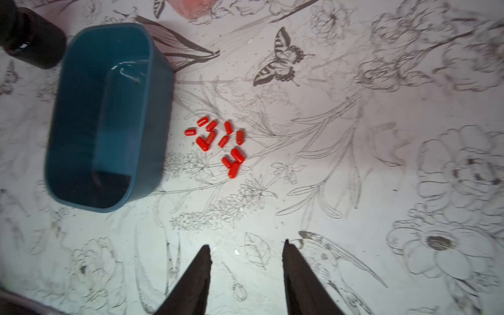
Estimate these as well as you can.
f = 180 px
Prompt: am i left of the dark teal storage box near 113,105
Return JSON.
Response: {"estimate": false}

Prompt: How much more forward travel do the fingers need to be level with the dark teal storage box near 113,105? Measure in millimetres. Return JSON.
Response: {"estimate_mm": 262}

